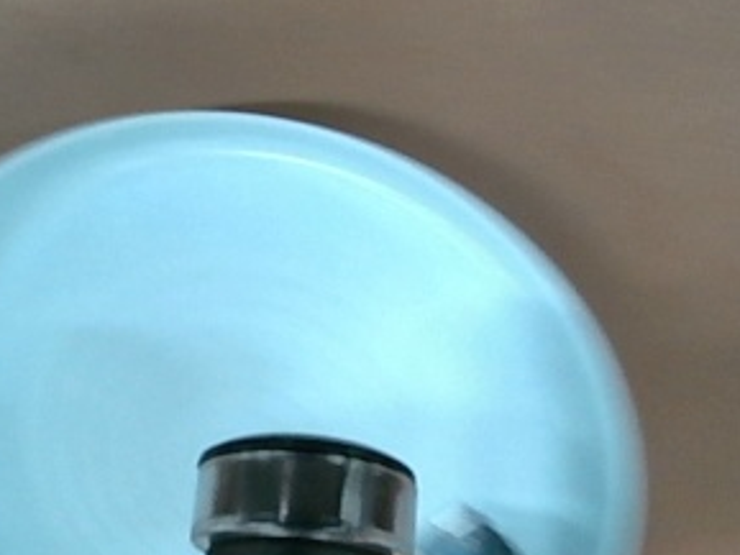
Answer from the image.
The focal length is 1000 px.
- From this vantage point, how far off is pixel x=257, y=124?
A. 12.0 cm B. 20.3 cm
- B.
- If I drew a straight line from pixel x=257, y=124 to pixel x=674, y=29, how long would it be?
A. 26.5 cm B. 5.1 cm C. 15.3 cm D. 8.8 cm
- D.
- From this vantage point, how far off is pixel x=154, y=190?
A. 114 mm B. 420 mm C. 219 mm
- C.
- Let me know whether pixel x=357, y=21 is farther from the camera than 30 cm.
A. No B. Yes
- A.
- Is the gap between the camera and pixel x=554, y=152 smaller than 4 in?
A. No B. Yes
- A.
